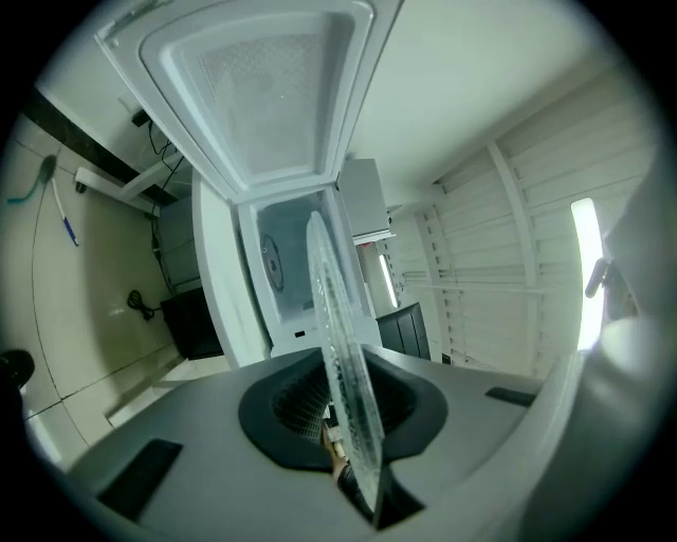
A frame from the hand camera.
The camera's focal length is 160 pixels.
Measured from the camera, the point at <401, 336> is 1246 mm away.
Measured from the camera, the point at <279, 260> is 565 mm away.
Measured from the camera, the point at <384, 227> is 1081 mm away.
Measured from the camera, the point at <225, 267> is 242 mm away.
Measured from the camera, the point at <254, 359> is 249 mm away.
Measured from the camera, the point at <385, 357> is 81 mm away.
